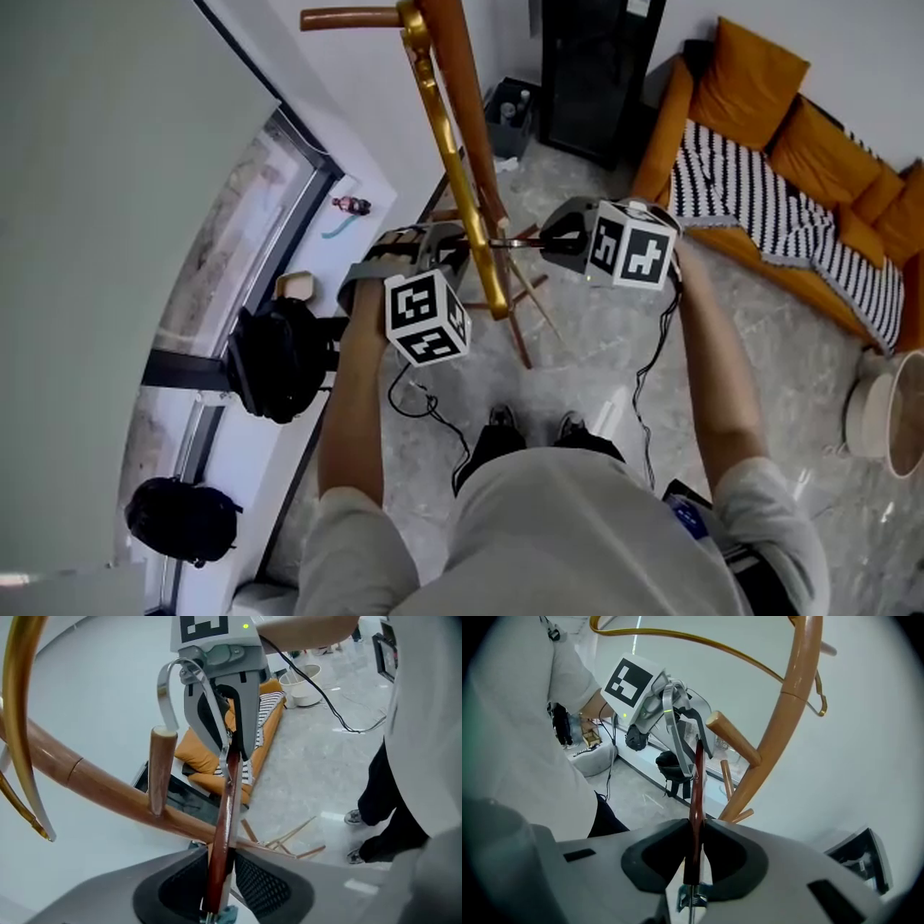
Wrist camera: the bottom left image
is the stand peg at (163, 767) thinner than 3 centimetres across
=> Yes
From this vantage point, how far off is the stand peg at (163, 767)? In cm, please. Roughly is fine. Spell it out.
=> Eight centimetres
